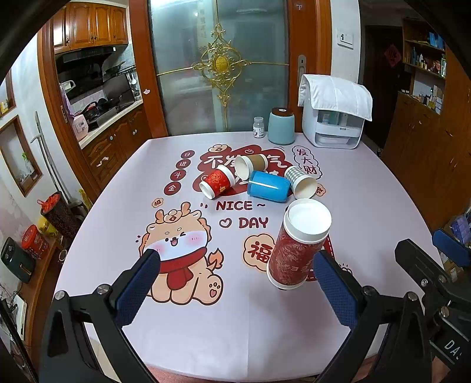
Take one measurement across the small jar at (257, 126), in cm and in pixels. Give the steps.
Real size ≈ 9.5 cm
Endpoints: (257, 116), (259, 138)
Apparent size = √((259 − 257)² + (138 − 116)²) = 22 px
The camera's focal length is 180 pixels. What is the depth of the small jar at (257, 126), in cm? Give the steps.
Distance = focal length × real size / apparent size = 180 × 9.5 / 22 = 77.7 cm
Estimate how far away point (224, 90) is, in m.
0.737
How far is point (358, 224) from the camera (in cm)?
40.7
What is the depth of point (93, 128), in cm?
123.2
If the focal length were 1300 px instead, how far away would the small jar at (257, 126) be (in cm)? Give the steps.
Distance = focal length × real size / apparent size = 1300 × 9.5 / 22 = 561.4 cm
